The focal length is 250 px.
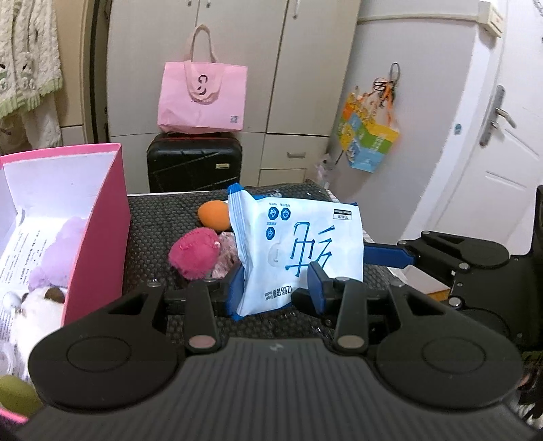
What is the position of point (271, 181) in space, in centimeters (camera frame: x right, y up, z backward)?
(-1.5, 14.2, -128.5)

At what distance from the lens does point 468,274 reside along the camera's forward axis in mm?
122

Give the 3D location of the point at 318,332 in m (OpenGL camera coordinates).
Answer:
(0.043, -0.120, -0.225)

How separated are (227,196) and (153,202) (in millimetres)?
115

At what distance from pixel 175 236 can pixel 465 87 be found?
77.8 centimetres

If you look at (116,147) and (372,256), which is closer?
(372,256)

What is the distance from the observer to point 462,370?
3.8cm

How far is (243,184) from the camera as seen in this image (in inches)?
48.90

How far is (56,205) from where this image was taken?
0.25 meters

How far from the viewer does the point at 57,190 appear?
239 millimetres

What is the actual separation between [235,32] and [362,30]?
589mm

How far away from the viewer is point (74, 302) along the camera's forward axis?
0.334ft

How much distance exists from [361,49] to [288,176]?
2.427 ft

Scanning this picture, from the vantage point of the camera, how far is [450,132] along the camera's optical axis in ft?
1.88

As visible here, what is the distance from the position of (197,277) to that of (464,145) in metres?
0.79

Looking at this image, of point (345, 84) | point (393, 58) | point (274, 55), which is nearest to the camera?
point (393, 58)

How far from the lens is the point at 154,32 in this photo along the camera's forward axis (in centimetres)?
69.1

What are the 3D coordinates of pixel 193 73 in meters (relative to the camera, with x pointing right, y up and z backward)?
(-0.292, 0.493, -0.788)

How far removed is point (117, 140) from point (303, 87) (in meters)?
0.84

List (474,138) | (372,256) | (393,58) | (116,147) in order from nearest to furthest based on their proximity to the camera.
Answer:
(372,256) < (116,147) < (474,138) < (393,58)

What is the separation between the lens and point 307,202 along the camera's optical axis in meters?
0.17

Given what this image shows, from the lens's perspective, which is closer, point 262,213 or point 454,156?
point 262,213

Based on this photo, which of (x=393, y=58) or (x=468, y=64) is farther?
(x=393, y=58)
